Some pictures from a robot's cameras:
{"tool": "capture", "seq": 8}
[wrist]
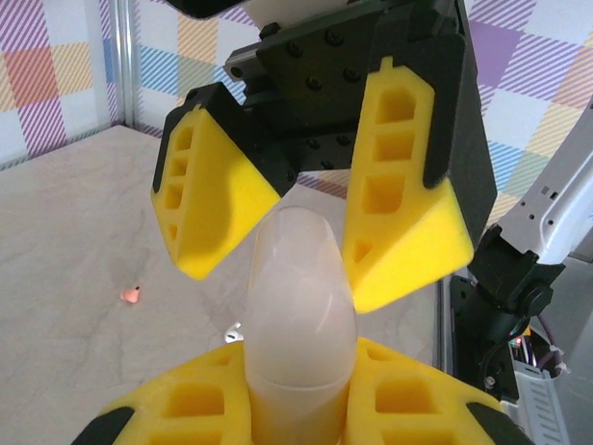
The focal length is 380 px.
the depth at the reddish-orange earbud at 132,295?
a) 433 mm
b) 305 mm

a

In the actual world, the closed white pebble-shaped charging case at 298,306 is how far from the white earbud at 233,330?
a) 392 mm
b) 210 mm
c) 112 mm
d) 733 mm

a

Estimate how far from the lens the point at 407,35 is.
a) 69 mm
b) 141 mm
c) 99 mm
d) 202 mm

c

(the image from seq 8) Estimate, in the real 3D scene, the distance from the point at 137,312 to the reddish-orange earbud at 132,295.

21 mm

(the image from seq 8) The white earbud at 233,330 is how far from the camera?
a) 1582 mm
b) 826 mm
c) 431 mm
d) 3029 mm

c

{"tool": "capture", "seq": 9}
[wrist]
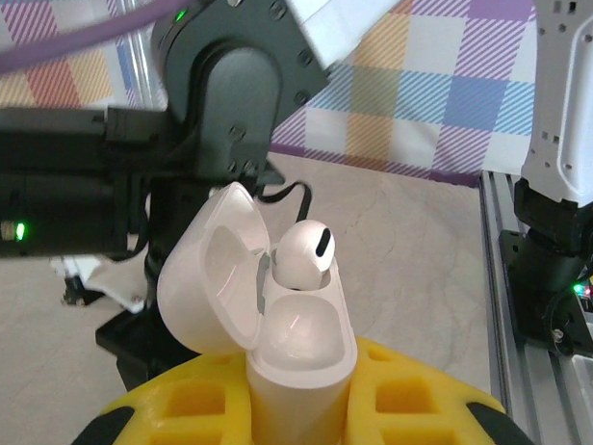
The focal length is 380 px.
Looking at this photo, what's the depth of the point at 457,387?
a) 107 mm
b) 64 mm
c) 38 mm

b

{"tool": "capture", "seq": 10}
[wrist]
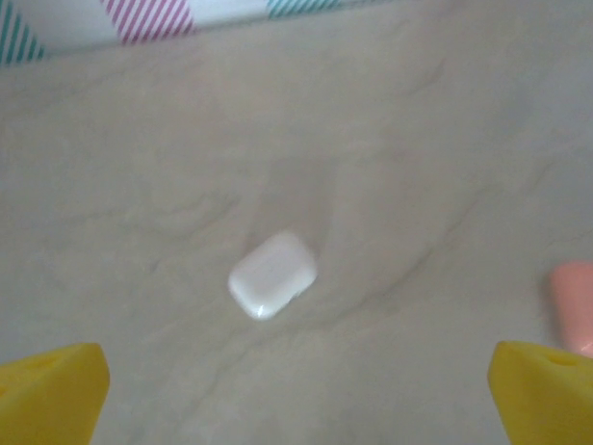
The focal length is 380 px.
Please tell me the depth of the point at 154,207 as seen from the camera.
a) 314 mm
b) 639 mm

a

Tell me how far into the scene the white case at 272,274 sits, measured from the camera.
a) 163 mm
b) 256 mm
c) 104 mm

b

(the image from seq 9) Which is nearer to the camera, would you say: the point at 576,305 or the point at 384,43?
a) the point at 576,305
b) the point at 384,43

a

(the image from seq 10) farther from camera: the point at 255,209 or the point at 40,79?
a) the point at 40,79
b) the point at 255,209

a

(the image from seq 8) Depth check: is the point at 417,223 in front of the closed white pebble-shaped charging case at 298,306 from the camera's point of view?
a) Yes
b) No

b

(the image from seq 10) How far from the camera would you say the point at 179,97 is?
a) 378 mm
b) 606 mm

a

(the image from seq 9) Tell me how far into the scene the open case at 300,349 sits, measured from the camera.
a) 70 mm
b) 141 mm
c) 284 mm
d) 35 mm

a

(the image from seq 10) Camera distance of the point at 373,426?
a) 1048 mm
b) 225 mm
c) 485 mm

b

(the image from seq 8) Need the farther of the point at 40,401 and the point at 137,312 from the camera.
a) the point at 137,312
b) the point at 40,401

a

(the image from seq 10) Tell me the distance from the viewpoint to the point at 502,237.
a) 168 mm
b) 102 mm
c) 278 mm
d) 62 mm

c

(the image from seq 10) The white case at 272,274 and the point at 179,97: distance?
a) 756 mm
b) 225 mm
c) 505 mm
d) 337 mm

b

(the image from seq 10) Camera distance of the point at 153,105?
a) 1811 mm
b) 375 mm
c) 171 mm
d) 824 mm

b

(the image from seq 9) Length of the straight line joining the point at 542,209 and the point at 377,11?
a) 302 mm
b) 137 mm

a

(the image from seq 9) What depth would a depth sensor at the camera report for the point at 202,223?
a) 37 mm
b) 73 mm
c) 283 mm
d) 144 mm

b

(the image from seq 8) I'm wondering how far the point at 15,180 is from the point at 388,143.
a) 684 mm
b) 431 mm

a

